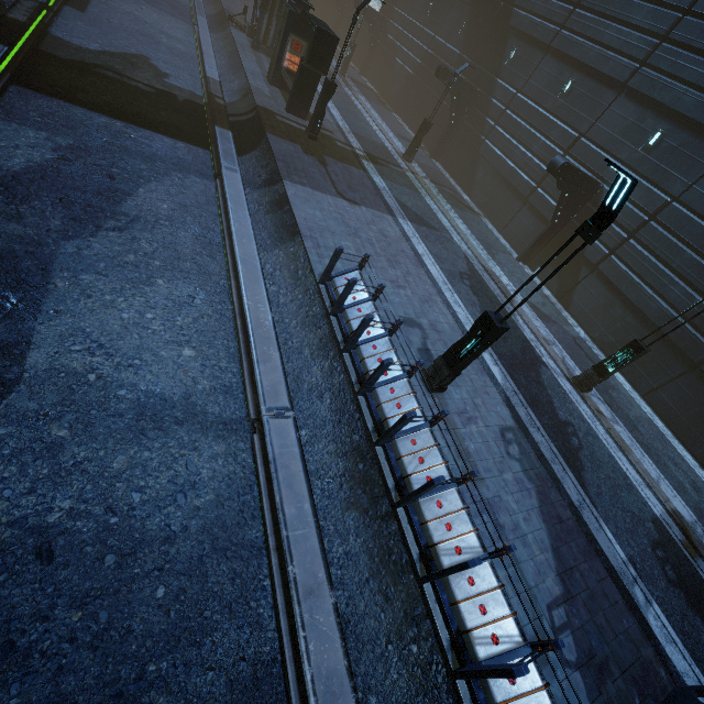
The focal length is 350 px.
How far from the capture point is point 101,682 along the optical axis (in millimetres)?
4316

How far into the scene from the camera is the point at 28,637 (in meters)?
4.28

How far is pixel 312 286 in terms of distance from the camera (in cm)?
989

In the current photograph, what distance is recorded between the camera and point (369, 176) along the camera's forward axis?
57.3ft

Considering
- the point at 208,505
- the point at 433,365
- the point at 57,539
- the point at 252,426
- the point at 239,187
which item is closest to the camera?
the point at 57,539

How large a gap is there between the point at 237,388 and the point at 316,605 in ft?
14.4

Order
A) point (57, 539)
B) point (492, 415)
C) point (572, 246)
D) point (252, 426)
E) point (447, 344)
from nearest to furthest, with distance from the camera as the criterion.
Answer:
point (57, 539) → point (252, 426) → point (492, 415) → point (447, 344) → point (572, 246)

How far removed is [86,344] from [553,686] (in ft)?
33.4

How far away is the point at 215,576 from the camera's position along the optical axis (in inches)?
216

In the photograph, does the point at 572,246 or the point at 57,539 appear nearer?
the point at 57,539

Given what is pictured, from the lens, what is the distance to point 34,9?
1320 centimetres

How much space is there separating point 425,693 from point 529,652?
1659 mm

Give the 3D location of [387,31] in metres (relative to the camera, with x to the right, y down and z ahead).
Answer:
(3.43, -30.80, 33.81)

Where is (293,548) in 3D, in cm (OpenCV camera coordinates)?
(-93, 311, 557)

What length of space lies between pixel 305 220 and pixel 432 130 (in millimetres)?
22307

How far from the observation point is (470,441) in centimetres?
851

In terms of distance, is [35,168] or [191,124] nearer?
[35,168]

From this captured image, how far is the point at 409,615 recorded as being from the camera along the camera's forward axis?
18.7 feet

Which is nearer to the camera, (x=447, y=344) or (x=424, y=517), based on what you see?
(x=424, y=517)

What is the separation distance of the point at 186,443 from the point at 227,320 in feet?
11.2

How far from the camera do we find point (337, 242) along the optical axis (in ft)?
38.5

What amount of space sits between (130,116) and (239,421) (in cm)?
1295

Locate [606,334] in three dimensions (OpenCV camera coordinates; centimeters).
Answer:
(1211, -81, 1673)
